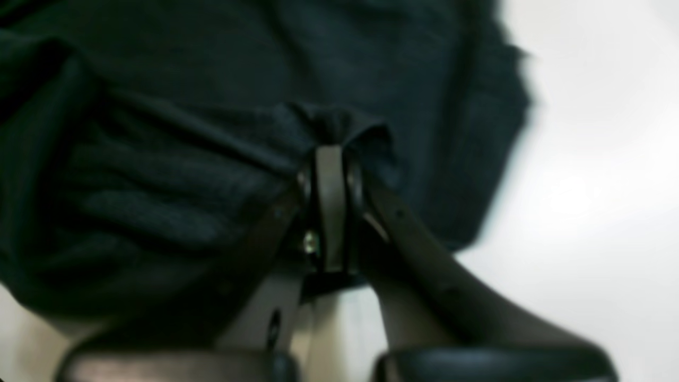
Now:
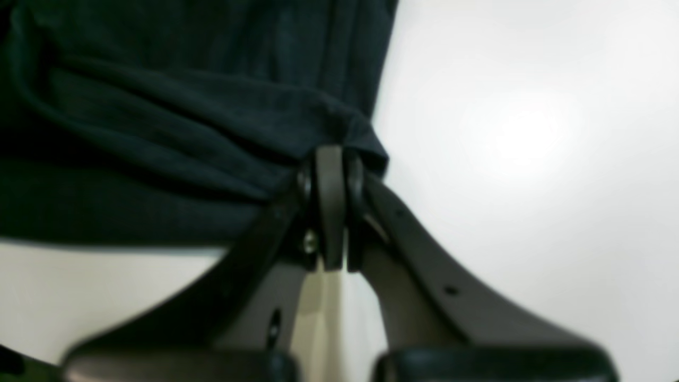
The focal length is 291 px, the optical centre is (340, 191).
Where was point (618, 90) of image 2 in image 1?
out of view
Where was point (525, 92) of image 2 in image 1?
[644, 280]
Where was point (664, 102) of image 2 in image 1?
out of view
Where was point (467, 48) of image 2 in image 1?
[583, 212]
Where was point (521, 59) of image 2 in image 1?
[644, 239]
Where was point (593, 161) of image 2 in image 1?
out of view
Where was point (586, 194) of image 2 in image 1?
out of view
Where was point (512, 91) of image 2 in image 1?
[629, 276]
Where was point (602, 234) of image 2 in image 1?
out of view
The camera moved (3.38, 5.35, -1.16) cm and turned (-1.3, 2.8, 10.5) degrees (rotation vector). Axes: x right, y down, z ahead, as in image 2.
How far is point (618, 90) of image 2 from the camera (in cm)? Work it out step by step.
Same point in image 1: out of view, so can't triangulate
Depth ≈ 12.3 cm
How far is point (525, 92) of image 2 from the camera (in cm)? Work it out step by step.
Same point in image 1: (644, 280)
Lens distortion: small
With the camera's turn undone = (644, 280) rotated by (1.3, -2.8, -10.5) degrees = (624, 216)
Disparity in y = 216 - 92 = 124 px
Pixels from centre = 216 - 191 = 25 px
Depth = (focal length · move down - pixels from centre · move ahead) / disparity = (291 · 5.35 - 25 · (-1.16)) / 124 = (1556.85 - (-29)) / 124 = 1585.85 / 124 = 12.8 cm
